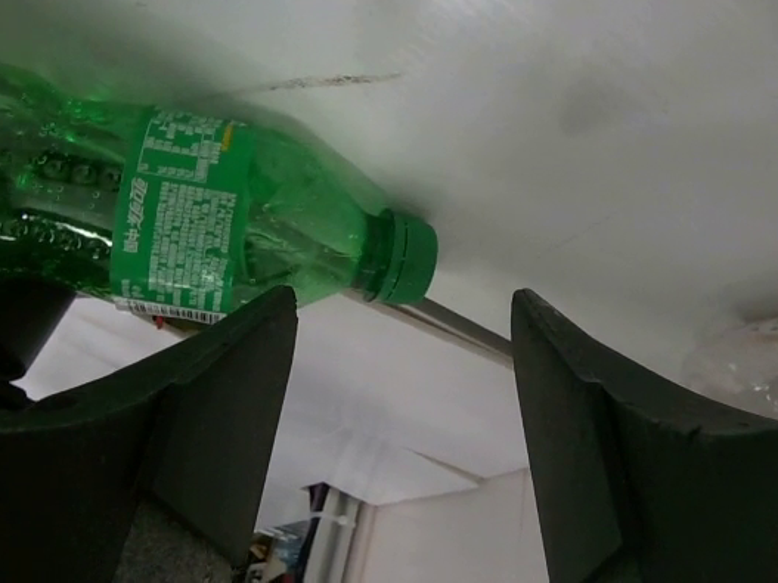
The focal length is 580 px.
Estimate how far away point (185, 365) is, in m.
0.092
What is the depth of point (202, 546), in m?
0.088
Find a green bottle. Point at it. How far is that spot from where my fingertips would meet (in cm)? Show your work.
Where the fingertips would meet: pixel (400, 299), depth ≈ 14.9 cm
Green bottle: pixel (155, 210), depth ≈ 15.5 cm
Forward = object depth − fingertip depth = 15.5 − 14.9 = 0.6 cm
Right of the fingertips ≈ -6.6 cm
Down from the fingertips ≈ -2.3 cm
Total distance = √(forward² + right² + down²) = √(0.6² + (-6.6)² + (-2.3)²) = 7.0 cm
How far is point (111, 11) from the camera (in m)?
0.162
